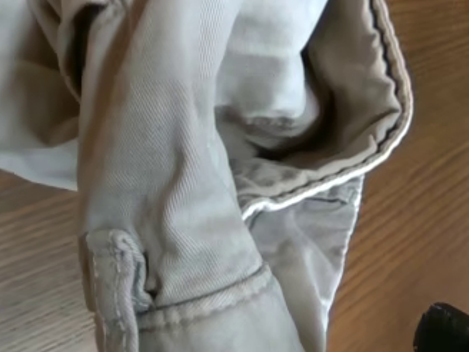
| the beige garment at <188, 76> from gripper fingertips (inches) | 2 |
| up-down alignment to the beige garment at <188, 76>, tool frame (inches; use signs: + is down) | -2 |
